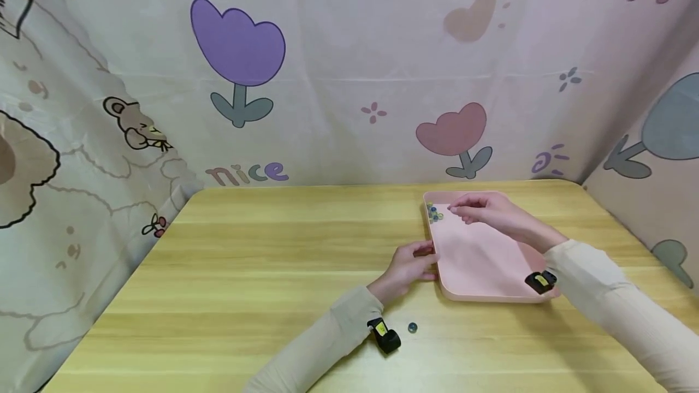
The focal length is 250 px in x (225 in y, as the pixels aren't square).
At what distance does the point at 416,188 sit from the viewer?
0.663 meters

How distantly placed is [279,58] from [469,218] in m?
0.441

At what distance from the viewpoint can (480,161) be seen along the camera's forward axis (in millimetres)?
622

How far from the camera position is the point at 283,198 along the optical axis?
2.089 feet

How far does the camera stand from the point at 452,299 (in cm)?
42.6

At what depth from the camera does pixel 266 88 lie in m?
0.469

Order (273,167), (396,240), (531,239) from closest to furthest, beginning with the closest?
(531,239) < (396,240) < (273,167)

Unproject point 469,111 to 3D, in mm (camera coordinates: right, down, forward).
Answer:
(231, -191, 518)

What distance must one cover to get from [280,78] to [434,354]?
559 mm

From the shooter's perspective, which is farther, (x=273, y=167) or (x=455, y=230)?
(x=273, y=167)

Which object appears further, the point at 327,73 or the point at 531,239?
the point at 327,73

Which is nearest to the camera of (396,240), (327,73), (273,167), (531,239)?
(531,239)

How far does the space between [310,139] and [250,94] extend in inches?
5.79

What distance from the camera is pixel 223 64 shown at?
1.427ft

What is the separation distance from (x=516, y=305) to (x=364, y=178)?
42.5 cm

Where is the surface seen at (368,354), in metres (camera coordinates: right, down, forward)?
(0.018, 0.261, 0.372)

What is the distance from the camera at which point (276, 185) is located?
0.675 m

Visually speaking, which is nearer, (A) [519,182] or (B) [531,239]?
(B) [531,239]

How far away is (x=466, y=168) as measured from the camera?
2.085 feet

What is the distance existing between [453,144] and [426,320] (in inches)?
16.08

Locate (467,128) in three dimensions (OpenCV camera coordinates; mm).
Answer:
(243, -162, 552)

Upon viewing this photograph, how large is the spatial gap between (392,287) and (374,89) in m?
0.384

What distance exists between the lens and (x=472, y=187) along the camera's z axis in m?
0.633
